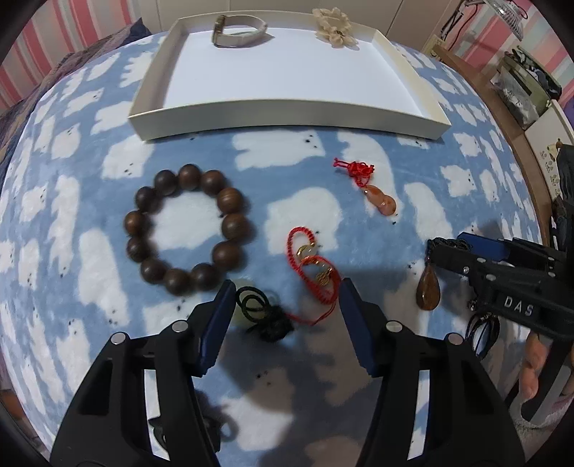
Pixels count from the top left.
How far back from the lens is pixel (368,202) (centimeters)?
17.6 cm

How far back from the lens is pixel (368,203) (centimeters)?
17.5 cm

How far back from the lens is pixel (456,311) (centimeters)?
16.1 cm

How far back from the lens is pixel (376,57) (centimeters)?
25.7 cm

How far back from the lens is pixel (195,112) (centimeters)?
14.5 cm

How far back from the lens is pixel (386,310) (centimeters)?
15.2 cm

